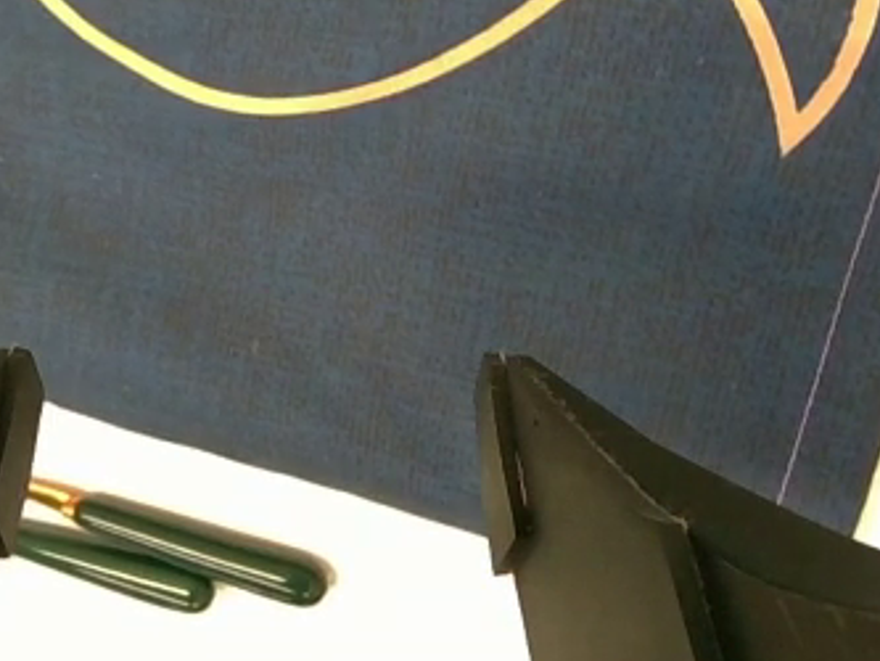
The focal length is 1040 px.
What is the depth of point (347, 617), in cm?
31.2
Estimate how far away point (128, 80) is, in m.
0.277
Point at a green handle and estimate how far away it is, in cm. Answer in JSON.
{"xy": [231, 556], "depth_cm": 31.3}
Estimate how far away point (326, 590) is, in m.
0.310
